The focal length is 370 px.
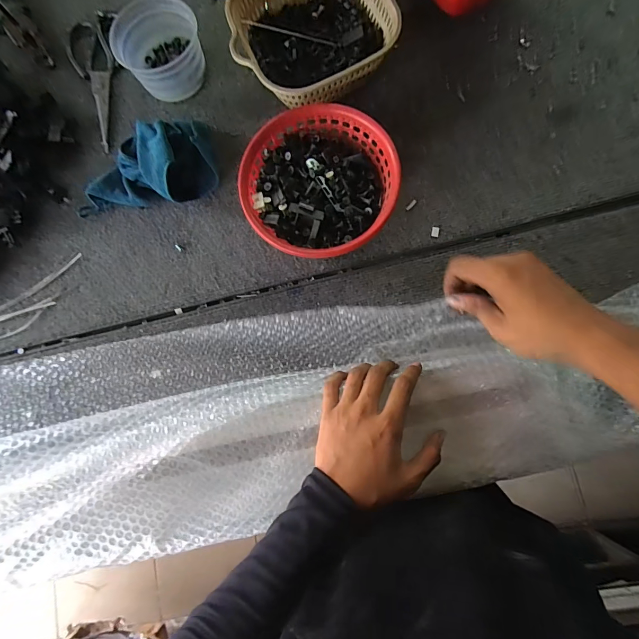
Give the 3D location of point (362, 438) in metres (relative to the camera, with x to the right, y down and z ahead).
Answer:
(0.043, 0.120, 0.372)

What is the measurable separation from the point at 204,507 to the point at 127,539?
0.091m

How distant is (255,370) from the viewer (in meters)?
0.487

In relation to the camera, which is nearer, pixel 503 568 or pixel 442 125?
pixel 503 568

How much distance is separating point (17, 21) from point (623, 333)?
897 millimetres

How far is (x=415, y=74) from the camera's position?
0.518m

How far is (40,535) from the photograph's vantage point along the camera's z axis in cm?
41.4

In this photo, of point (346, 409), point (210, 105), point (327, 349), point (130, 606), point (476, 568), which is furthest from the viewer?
point (130, 606)

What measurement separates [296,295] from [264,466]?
21.6 centimetres

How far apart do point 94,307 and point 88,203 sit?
0.153 m

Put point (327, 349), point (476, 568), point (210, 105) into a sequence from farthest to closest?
point (210, 105) > point (327, 349) > point (476, 568)

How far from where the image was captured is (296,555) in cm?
33.4

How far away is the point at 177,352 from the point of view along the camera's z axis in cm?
49.4

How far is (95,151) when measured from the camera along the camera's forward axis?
554 mm

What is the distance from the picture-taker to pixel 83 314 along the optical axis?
51.9 centimetres

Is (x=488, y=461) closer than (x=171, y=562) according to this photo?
Yes

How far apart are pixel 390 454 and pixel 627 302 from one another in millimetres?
335

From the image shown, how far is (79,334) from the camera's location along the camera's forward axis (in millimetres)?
510

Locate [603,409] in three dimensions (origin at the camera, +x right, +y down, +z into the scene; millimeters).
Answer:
(314, 99, 411)

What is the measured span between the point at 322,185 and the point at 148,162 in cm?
22.9

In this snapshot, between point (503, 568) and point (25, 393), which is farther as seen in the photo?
point (25, 393)

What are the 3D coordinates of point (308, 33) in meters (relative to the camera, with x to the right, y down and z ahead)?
(-0.016, -0.394, 0.511)

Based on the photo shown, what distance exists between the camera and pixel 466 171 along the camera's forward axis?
502 mm
